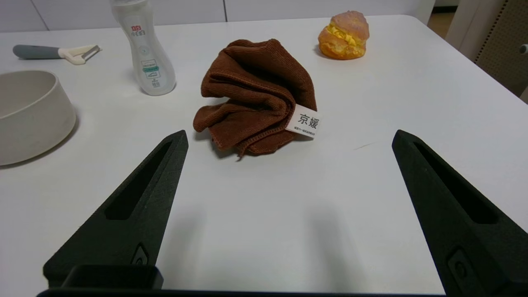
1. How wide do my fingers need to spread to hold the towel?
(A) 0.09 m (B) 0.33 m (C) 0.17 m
A
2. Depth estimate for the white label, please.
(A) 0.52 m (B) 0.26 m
B
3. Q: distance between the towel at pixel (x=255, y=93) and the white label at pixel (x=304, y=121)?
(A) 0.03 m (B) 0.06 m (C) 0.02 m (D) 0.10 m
B
